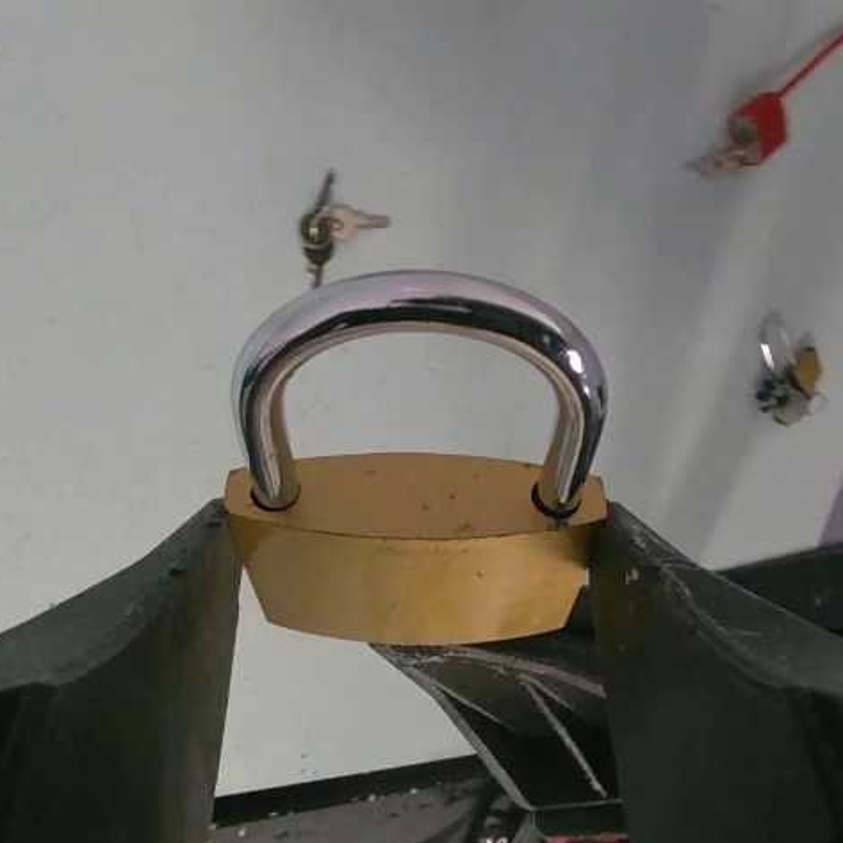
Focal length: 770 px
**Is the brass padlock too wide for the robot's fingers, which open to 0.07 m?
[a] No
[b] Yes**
[a]

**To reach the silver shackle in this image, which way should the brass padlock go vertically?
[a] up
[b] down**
[a]

